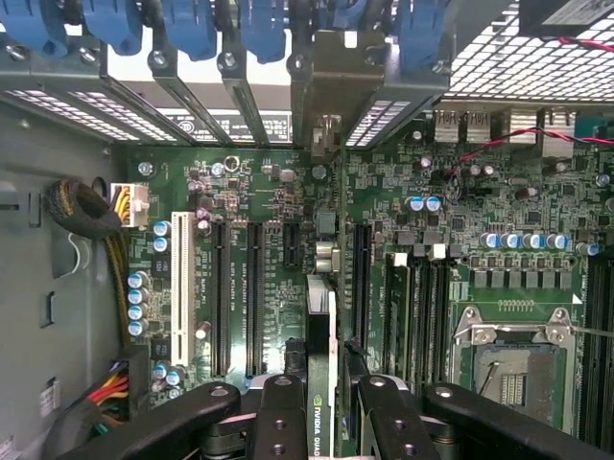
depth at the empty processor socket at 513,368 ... 23 centimetres
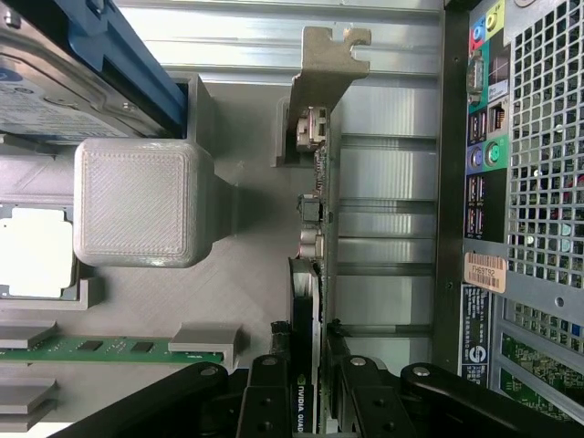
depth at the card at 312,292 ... 14 centimetres
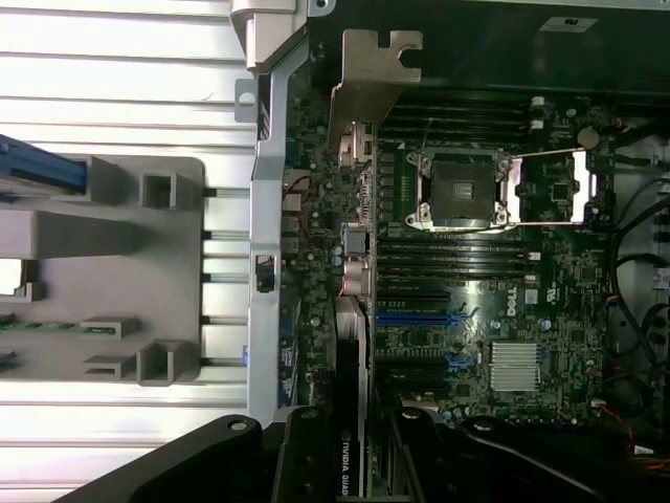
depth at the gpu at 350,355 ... 14 centimetres
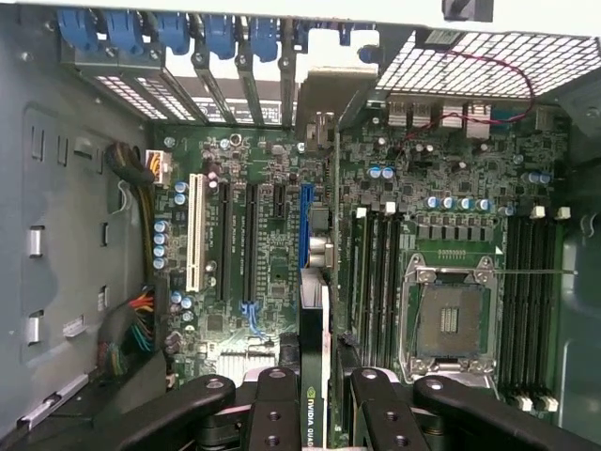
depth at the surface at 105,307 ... 23 centimetres
